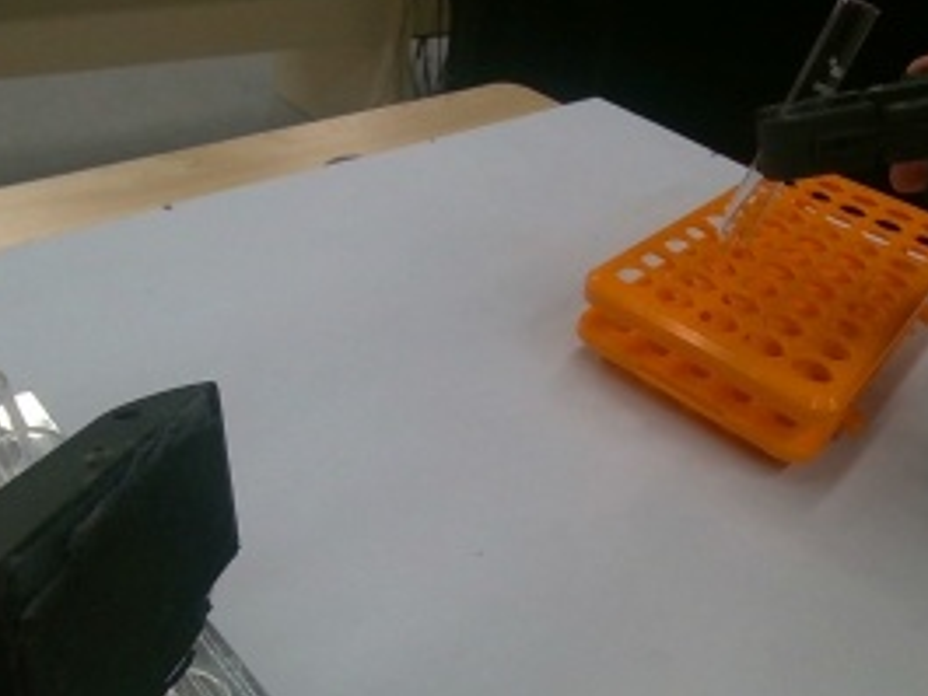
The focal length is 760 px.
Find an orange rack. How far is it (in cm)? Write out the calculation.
Position in the image: (754, 320)
Edge pixels: (665, 228), (886, 354)
Size in pixels = √((886 − 665)² + (354 − 228)²) = 254 px
Real size ≈ 12.3 cm
Depth = focal length × real size / size in pixels = 760 × 12.3 / 254 = 36.8 cm
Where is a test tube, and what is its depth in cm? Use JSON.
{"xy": [852, 19], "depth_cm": 26.0}
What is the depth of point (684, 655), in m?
0.257
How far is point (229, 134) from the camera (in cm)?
198.5
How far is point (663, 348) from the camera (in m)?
0.355
